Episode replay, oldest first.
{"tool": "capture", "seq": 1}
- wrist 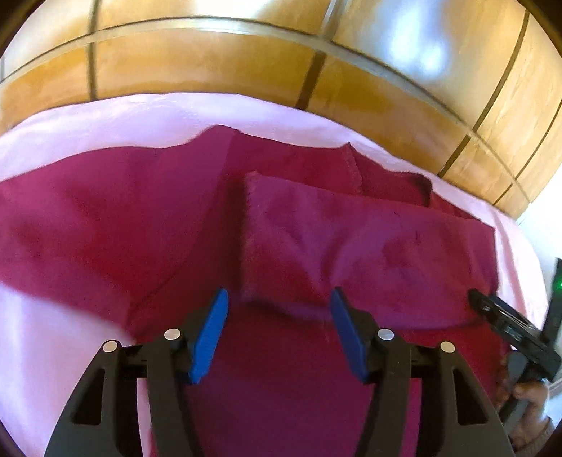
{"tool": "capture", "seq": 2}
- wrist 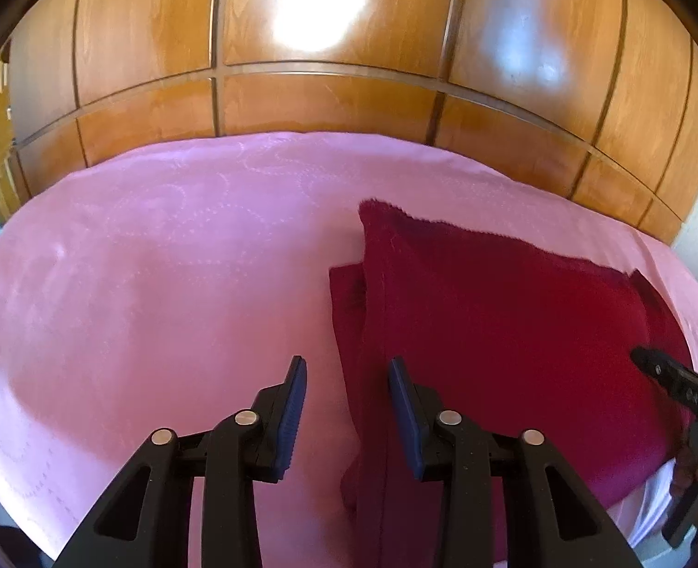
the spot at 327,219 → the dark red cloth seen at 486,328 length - 171 mm
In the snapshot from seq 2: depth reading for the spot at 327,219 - 267 mm
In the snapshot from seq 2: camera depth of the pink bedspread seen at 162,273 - 197 mm
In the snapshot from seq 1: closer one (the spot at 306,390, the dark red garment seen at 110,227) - The spot at 306,390
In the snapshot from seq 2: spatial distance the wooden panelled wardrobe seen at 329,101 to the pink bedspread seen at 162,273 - 399 mm
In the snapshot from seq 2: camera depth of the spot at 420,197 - 322 mm
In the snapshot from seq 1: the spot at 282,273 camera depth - 130 mm
